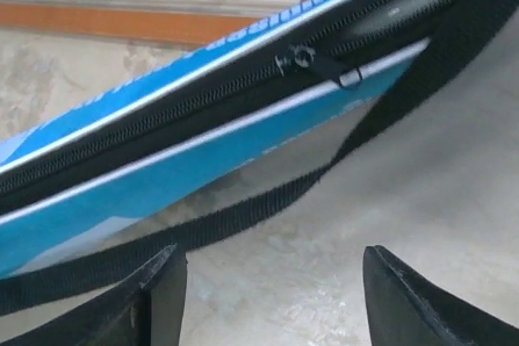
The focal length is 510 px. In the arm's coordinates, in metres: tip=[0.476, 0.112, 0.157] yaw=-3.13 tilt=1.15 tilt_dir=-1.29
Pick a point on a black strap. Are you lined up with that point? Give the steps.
Black strap: pixel (196, 231)
Going straight down, the gripper lands at: (413, 270)
Gap right in the image ≈ -0.100 m
Gap up in the image ≈ 0.021 m
Image right, in the arm's axes = (cos(yaw), sin(yaw)) = (cos(-3.13), sin(-3.13)) = (-1.000, -0.012)
Image up, in the arm's axes = (-sin(yaw), cos(yaw)) = (0.012, -1.000)
Move = gap right · image right + gap up · image up = -0.100 · (-1.000, -0.012) + 0.021 · (0.012, -1.000) = (0.100, -0.020) m
Target = tip + move = (0.476, 0.112) + (0.100, -0.020) = (0.576, 0.092) m
Length of the move = √(0.100² + (-0.020)²) = 0.102 m
Lined up (within 0.02 m)? 0.102 ≥ 0.02, so no
